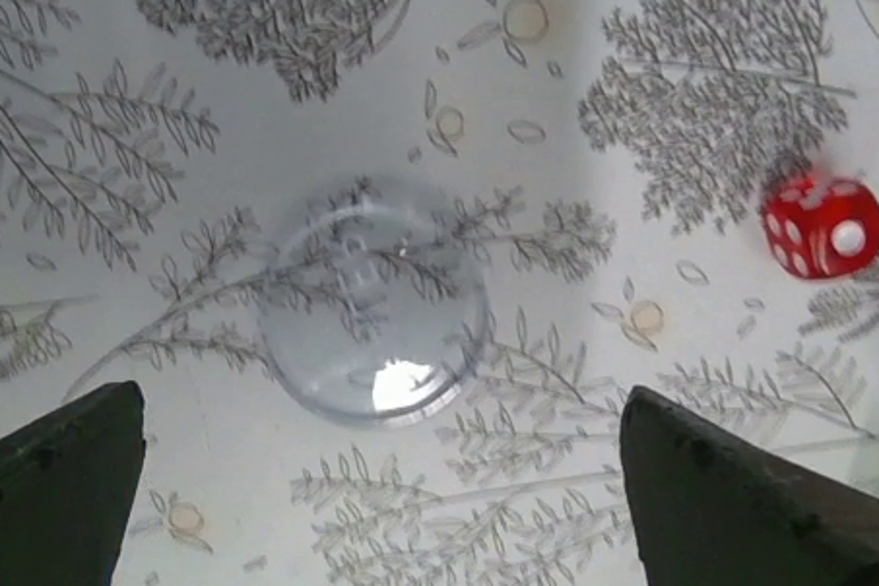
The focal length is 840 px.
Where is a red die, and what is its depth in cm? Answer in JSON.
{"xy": [827, 224], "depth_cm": 17.1}
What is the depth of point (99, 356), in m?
0.183
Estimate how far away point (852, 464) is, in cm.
20.9
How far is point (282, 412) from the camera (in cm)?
19.1
